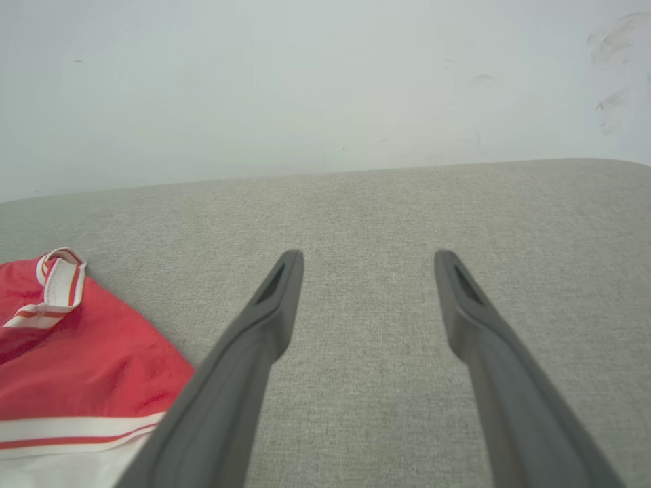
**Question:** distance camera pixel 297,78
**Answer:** 52.9 cm

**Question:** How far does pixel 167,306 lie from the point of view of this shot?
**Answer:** 27.6 cm

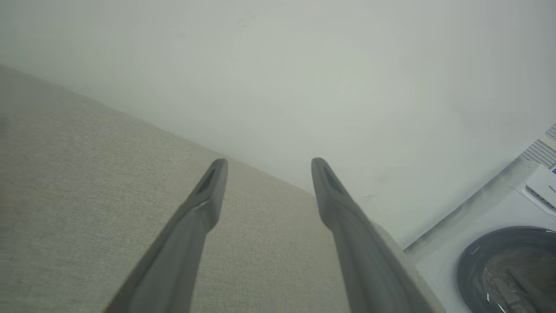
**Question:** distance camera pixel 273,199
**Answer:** 43.8 cm

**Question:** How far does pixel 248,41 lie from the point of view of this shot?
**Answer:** 52.6 cm

